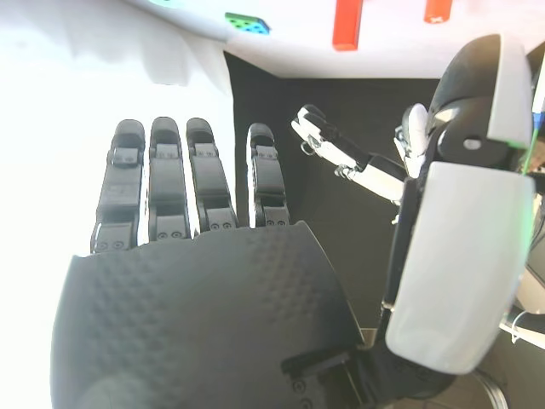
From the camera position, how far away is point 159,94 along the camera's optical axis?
0.484 metres

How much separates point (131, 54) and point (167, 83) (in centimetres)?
7.4

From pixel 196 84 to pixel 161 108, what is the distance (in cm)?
10.8

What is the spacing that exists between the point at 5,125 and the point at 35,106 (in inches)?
1.82

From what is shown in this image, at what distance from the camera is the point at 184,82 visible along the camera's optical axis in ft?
1.735

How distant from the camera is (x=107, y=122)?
0.421 metres

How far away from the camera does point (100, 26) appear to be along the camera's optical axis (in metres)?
0.405

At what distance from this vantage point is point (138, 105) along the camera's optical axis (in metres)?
0.455

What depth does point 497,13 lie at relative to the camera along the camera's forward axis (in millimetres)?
368

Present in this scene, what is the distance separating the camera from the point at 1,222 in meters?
0.323

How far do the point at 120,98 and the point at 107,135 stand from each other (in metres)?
0.064

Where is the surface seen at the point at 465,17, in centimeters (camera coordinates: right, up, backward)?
(29.7, 31.5, -39.6)

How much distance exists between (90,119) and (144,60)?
0.145 meters

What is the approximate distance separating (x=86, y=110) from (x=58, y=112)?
3.9 cm

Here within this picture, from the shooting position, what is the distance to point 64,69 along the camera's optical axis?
0.365m

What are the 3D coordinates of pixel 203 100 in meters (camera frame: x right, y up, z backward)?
(-0.151, 0.254, -0.577)

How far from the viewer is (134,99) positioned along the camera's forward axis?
1.469 feet

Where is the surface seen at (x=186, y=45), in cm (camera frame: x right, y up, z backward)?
(-17.8, 35.5, -54.0)
